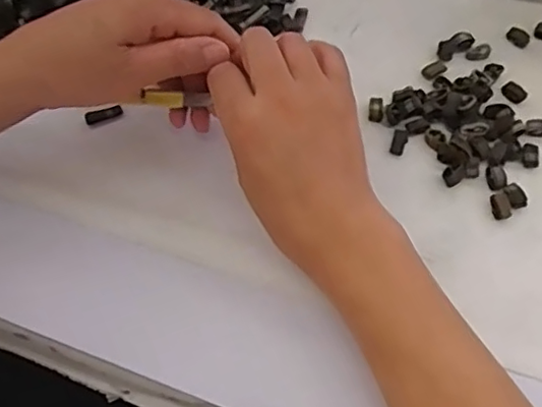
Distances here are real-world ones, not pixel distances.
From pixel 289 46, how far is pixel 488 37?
0.210 metres

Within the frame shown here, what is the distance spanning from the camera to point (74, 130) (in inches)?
18.12

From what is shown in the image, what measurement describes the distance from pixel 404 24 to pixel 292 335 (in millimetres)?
278

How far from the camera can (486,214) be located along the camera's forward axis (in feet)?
1.415

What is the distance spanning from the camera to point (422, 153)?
45.5 cm

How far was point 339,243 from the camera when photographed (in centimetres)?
35.1

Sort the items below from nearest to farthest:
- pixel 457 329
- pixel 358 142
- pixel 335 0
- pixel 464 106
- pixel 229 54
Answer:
pixel 457 329 < pixel 358 142 < pixel 229 54 < pixel 464 106 < pixel 335 0

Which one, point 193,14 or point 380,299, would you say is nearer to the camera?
point 380,299

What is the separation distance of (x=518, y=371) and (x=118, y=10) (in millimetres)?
327

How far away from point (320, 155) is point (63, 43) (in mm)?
168

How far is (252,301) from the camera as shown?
1.286 ft

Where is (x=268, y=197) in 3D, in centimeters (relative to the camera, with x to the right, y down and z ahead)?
(-0.1, -0.3, 35.5)

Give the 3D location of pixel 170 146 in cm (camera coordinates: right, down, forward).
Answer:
(-7.5, -4.3, 45.2)

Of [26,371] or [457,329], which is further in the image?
[26,371]

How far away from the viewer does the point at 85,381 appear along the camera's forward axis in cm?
43.9

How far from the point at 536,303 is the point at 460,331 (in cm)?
10.5

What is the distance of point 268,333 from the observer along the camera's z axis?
1.263ft

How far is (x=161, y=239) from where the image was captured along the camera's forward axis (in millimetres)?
414

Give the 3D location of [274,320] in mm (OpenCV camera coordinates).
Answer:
(2, 74, 388)

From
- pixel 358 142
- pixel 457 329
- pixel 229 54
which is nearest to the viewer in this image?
pixel 457 329

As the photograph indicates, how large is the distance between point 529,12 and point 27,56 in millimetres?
393

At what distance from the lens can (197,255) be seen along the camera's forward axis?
0.409m

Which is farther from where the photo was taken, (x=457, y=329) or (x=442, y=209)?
(x=442, y=209)
